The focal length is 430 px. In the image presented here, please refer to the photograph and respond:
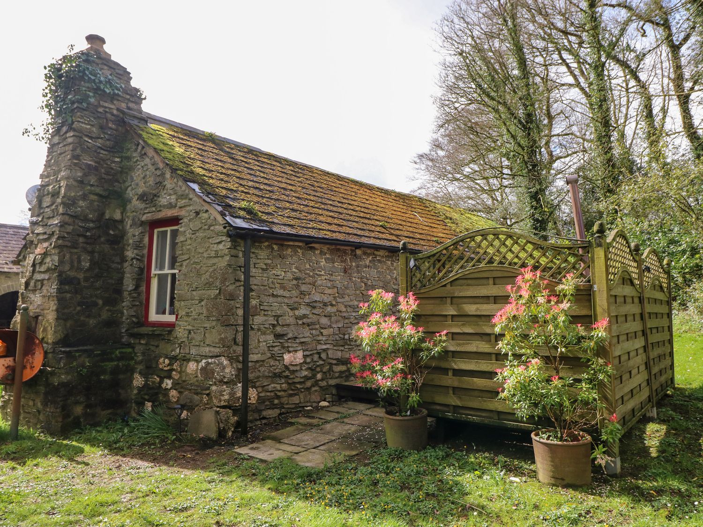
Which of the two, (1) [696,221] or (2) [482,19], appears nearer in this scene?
(1) [696,221]

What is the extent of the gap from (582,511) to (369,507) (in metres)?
1.85

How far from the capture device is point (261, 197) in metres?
8.05

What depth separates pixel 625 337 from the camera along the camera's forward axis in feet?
17.2

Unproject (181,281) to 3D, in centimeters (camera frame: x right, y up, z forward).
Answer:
(-283, -30, 716)

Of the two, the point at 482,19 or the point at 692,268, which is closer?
the point at 692,268

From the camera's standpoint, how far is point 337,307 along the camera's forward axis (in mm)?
8297

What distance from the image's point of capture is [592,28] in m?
15.1

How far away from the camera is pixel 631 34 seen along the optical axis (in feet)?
48.6

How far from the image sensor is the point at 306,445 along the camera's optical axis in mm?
5797

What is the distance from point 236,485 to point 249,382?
2190mm

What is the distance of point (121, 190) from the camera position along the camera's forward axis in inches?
322

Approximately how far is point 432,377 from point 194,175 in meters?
5.07

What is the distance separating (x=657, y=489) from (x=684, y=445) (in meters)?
1.72

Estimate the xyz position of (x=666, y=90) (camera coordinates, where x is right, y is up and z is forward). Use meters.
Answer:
(10.12, 5.57, 13.85)

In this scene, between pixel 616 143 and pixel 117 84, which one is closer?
pixel 117 84

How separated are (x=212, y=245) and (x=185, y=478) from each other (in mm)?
3315

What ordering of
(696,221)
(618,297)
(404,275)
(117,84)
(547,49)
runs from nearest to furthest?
(618,297) → (404,275) → (117,84) → (696,221) → (547,49)

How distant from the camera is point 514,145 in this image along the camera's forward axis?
16250 millimetres

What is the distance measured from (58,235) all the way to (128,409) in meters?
3.20

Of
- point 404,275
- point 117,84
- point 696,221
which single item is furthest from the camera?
point 696,221

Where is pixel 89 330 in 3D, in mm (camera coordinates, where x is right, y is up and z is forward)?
(-4537, -1168, 7461)

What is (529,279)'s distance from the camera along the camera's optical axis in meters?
4.71
